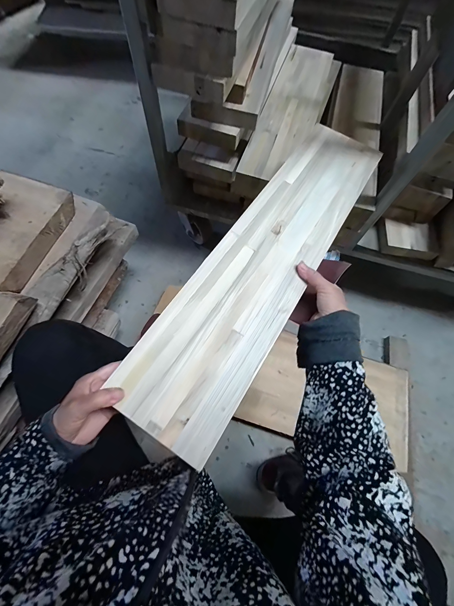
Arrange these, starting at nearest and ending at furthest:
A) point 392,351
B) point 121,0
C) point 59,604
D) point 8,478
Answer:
1. point 59,604
2. point 8,478
3. point 121,0
4. point 392,351

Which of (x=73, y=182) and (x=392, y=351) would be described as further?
(x=73, y=182)

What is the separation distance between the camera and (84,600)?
16.3 cm

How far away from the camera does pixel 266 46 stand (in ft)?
2.278

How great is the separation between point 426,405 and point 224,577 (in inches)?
34.87

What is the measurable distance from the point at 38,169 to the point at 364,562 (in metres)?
1.527

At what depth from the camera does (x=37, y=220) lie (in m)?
0.522

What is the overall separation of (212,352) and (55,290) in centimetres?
39.7

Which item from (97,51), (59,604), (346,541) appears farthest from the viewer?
(97,51)

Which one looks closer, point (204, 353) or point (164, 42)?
point (204, 353)

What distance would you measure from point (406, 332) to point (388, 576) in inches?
35.92

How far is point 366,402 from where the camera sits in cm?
31.0

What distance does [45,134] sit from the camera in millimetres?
1189

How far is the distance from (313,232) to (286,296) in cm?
13.0

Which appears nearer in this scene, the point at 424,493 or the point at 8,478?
the point at 8,478

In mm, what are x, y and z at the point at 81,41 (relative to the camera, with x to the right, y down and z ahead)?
(-813, -1462, 1459)

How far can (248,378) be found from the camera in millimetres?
327

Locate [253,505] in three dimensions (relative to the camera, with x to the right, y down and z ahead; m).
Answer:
(0.068, 0.524, 0.676)

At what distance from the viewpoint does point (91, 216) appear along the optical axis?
59.4 centimetres

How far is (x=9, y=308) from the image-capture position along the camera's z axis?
1.447 ft

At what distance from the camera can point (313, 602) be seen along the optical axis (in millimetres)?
192

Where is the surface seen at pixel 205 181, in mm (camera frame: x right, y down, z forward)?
(-63, -361, 773)

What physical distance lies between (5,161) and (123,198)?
1.949 ft
